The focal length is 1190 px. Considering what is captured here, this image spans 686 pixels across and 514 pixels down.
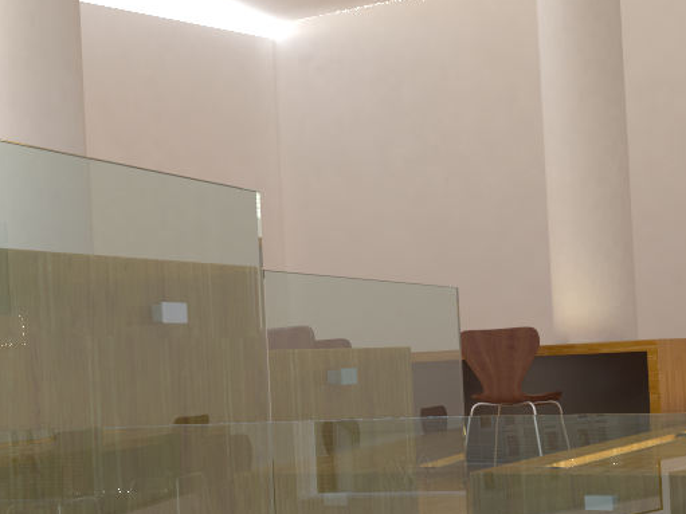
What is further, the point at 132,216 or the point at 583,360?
the point at 583,360

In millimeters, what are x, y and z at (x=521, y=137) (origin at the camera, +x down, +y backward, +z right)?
(-808, -8263, 1215)

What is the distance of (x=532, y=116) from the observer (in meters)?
8.23

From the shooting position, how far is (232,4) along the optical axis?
8.84m

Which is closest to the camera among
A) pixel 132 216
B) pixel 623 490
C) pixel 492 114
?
pixel 132 216

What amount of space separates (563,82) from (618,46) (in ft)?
1.14

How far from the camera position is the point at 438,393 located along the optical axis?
131 inches

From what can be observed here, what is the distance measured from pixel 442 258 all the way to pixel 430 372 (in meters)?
5.28

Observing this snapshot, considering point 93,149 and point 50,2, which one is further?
point 93,149

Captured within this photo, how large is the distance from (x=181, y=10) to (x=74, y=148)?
4159mm

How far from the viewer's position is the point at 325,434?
2723 millimetres

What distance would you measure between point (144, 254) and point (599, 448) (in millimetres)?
1560

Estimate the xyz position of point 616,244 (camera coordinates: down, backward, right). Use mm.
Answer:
(-57, -6156, 1396)

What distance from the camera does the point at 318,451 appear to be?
269 centimetres

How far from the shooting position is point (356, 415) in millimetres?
2867

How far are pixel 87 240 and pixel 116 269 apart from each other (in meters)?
0.09

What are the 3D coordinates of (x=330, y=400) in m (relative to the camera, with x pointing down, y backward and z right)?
(0.34, -2.76, -0.03)

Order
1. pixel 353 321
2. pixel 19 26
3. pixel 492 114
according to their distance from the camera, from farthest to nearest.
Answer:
pixel 492 114, pixel 19 26, pixel 353 321

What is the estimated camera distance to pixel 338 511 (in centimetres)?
275

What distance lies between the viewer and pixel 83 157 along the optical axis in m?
2.05

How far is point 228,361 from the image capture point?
2394mm

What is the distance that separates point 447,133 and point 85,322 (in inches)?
265

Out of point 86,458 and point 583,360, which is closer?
point 86,458
